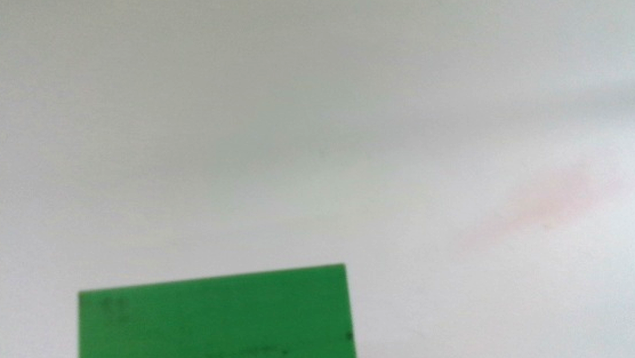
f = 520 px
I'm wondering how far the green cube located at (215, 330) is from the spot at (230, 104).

I'd say 23.0 cm.

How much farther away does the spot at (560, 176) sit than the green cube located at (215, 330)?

My estimate is 19.1 cm.

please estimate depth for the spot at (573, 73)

I'd estimate 30.5 cm.

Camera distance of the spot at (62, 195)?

Maybe 31.1 cm.

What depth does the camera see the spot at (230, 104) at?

31.9 cm or so.

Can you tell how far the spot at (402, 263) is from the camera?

Estimated at 29.5 cm.

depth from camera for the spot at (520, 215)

Its depth is about 29.4 cm.

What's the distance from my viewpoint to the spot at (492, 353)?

Approximately 28.4 cm.

